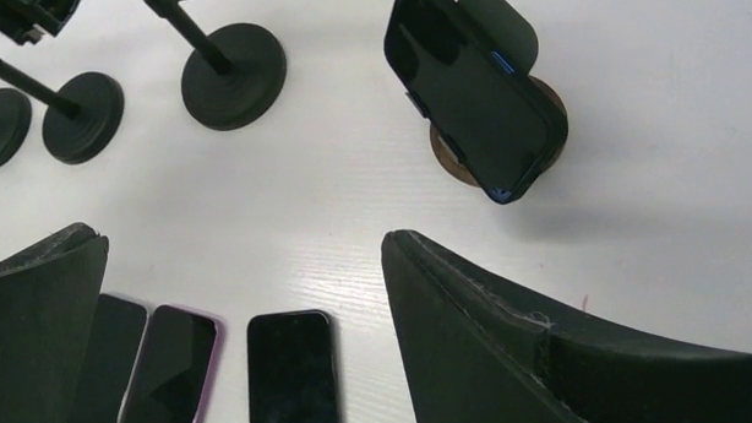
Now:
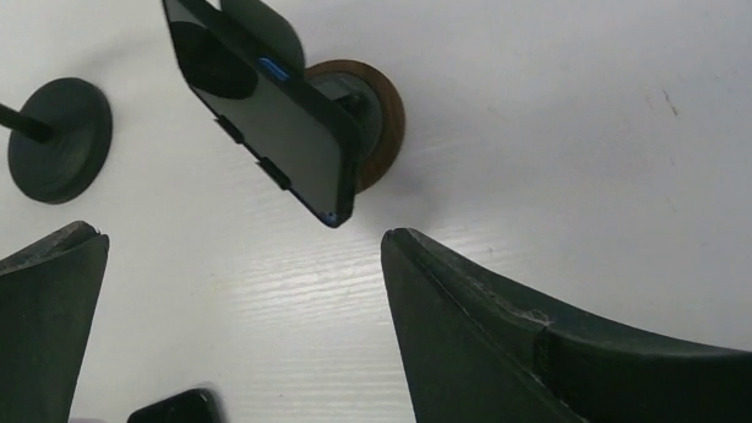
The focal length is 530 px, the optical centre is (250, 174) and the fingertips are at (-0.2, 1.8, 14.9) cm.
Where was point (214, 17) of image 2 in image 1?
[453, 8]
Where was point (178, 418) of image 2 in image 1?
[298, 330]
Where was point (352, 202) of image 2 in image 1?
[528, 186]
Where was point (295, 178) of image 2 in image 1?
[473, 156]
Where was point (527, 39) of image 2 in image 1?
[702, 97]
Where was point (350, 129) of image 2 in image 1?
[561, 124]
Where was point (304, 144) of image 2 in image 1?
[505, 128]
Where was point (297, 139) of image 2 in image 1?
[498, 123]
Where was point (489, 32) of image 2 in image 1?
[667, 82]
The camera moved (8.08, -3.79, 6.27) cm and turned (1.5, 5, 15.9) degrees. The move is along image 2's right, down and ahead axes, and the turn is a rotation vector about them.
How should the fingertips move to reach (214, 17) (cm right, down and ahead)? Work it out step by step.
Same point in image 1: (453, 8)
Lens distortion: small
Corrected for the turn = (453, 8) rotated by (-1.5, -5, -15.9) degrees = (352, -14)
Parallax in x = 352 - 214 = 138 px
Pixels from centre = 352 - 250 = 102 px
Depth = (focal length · move right - pixels from centre · move ahead) / parallax = (530 · 8.08 - 102 · 6.27) / 138 = (4282.4 - 639.54) / 138 = 3642.86 / 138 = 26.4 cm
Right of the camera = (x - centre x) · depth / focal length = (214 - 250) · 26.4 / 530 = -1.8 cm
Down from the camera = (y - centre y) · depth / focal length = (17 - 174) · 26.4 / 530 = -7.8 cm
From the fingertips = (right, down, depth) - fingertips = (-1.8, -7.8, 26.4) - (-0.2, 1.8, 14.9) = (-1.6, -9.6, 11.5) cm
Between the fingers? no
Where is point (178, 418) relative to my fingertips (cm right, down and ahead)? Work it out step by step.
Same point in image 1: (298, 330)
Lens distortion: small
Corrected for the turn = (298, 330) rotated by (-1.5, -5, -15.9) degrees = (295, 331)
Parallax in x = 295 - 178 = 117 px
Pixels from centre = 295 - 250 = 45 px
Depth = (focal length · move right - pixels from centre · move ahead) / parallax = (530 · 8.08 - 45 · 6.27) / 117 = (4282.4 - 282.15) / 117 = 4000.25 / 117 = 34.2 cm
Right of the camera ≈ -4.7 cm
Down from the camera ≈ 15.9 cm
From the fingertips = (right, down, depth) - fingertips = (-4.7, 15.9, 34.2) - (-0.2, 1.8, 14.9) = (-4.5, 14.1, 19.3) cm
Between the fingers? no
